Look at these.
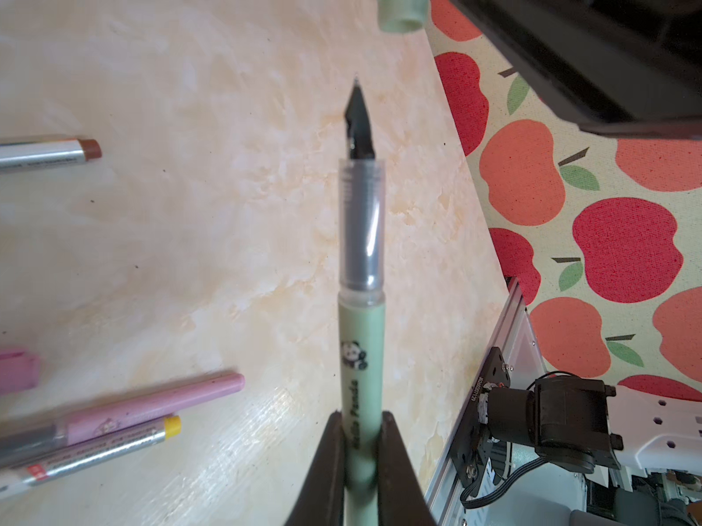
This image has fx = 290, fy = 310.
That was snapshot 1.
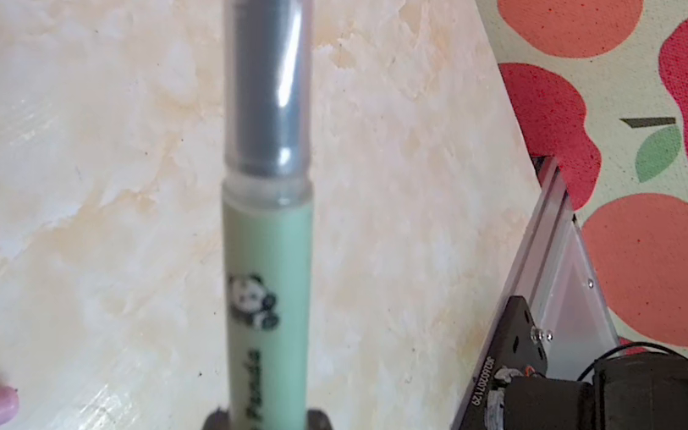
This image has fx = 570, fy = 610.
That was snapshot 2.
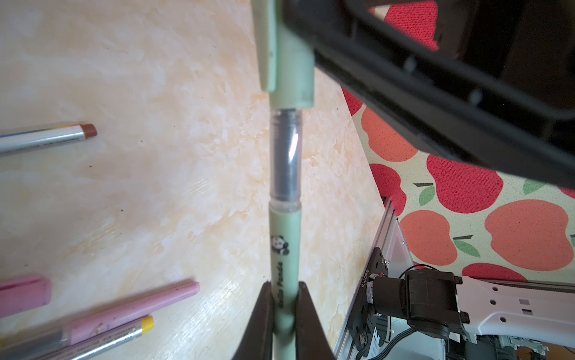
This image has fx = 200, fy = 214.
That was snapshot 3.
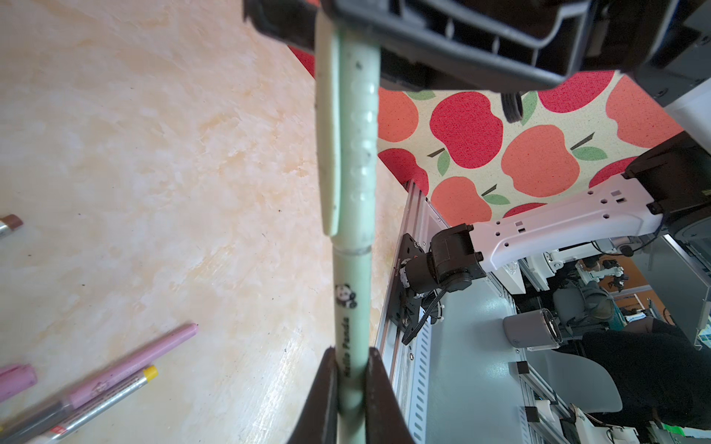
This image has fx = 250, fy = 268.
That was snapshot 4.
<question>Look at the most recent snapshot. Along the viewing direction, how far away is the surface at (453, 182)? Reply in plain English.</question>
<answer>Somewhere near 0.686 m.</answer>
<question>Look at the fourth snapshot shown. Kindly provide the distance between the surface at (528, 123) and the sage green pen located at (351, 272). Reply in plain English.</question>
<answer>approx 0.659 m</answer>
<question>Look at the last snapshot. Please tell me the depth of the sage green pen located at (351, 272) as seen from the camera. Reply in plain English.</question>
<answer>About 0.069 m from the camera.</answer>
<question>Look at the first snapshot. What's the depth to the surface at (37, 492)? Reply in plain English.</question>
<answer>Depth: 0.132 m.</answer>
